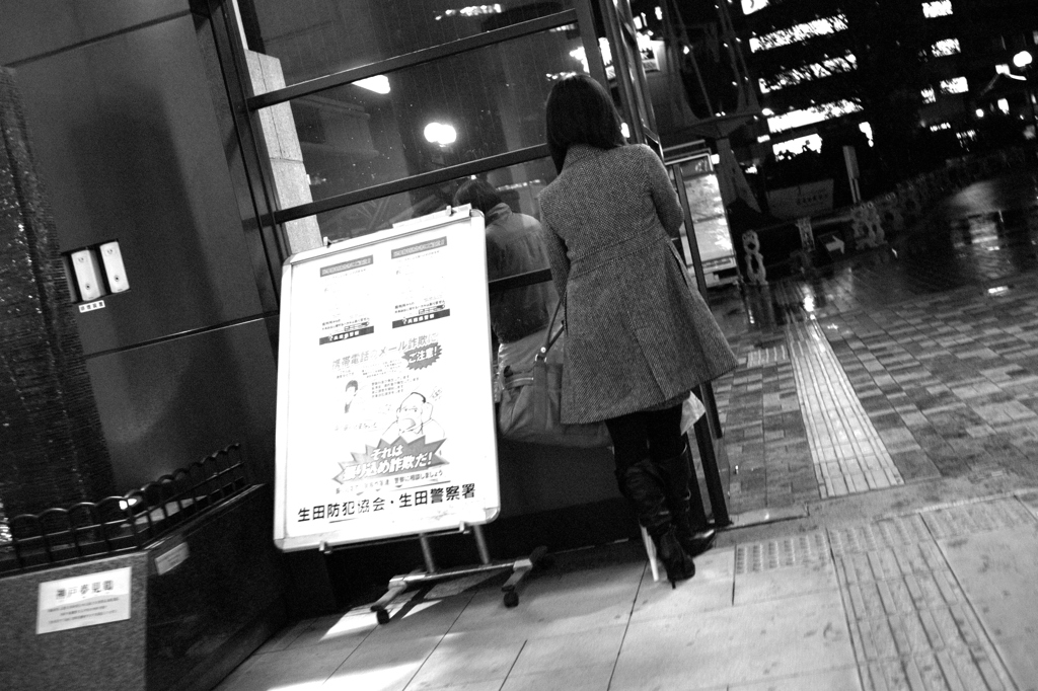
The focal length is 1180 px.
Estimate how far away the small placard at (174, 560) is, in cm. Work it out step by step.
Endpoints: (156, 568), (189, 548)
Physical size: about 11.7 cm
Size in pixels = sqrt((189 - 156)^2 + (568 - 548)^2) = 39 px
Distance from the camera = focal length * physical size / size in pixels = 1180 * 11.7 / 39 = 354.0 cm
